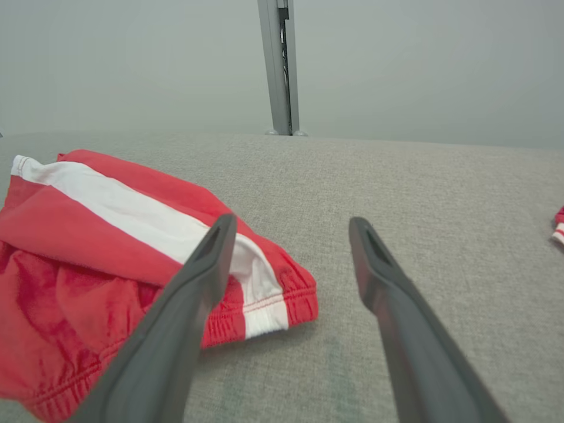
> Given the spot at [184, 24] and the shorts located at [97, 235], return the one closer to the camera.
shorts located at [97, 235]
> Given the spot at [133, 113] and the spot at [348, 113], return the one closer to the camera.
spot at [348, 113]
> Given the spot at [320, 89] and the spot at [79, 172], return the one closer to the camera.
spot at [79, 172]
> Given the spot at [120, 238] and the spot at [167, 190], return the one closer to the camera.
spot at [120, 238]
